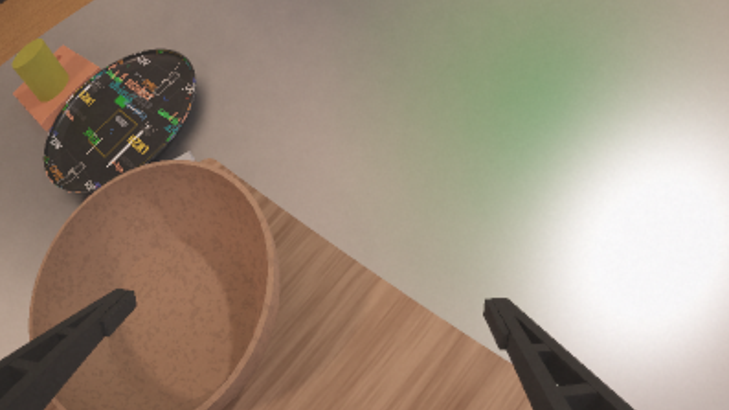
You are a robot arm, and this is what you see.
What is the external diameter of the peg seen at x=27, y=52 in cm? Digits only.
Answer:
4
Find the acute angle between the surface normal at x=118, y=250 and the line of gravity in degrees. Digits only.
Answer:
51
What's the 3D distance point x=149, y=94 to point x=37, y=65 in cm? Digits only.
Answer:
11
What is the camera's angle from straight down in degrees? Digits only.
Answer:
33
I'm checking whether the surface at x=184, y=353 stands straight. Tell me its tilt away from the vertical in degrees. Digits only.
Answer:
90
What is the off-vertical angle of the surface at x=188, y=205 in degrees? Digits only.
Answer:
33
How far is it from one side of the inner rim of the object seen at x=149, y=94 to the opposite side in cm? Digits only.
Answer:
13
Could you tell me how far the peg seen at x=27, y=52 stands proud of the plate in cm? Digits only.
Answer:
4
